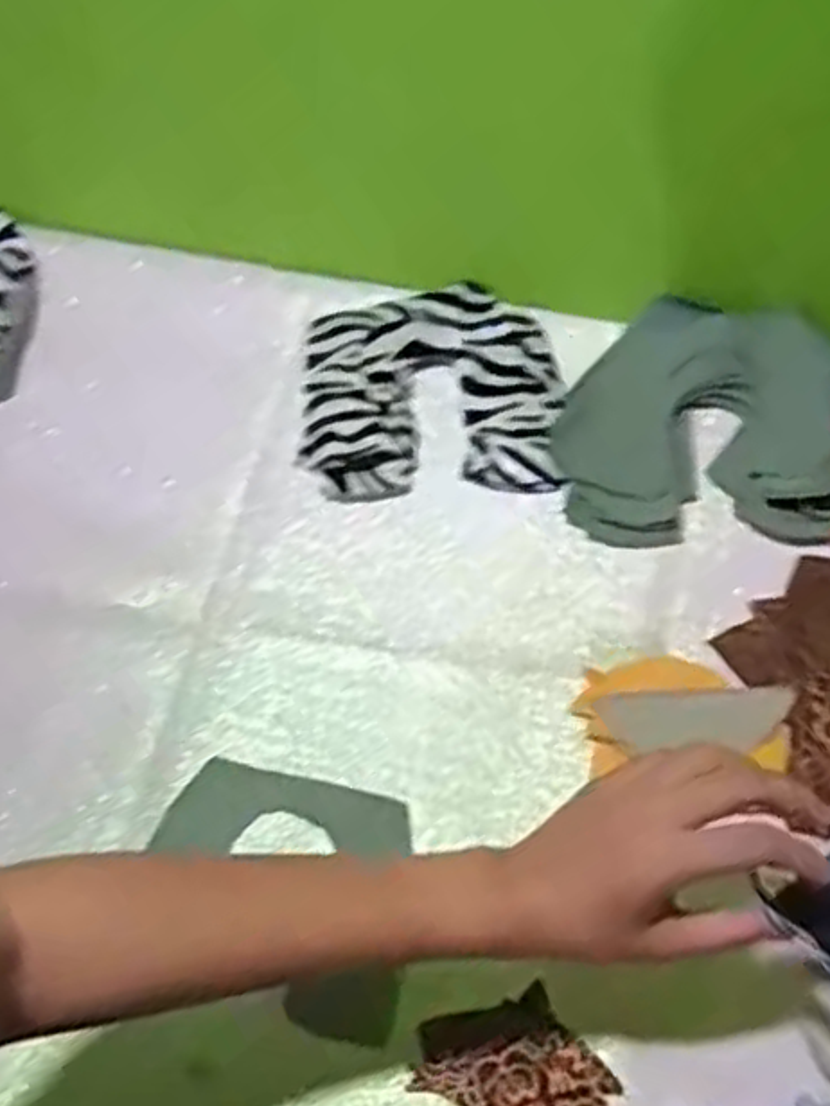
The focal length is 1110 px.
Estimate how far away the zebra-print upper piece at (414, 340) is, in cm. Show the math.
Endpoints: (300, 392), (566, 392)
Physical size ≈ 17.3 cm
Size in pixels = 566 − 300 = 266 px
Distance from the camera = focal length × physical size / size in pixels = 1110 × 17.3 / 266 = 72.2 cm
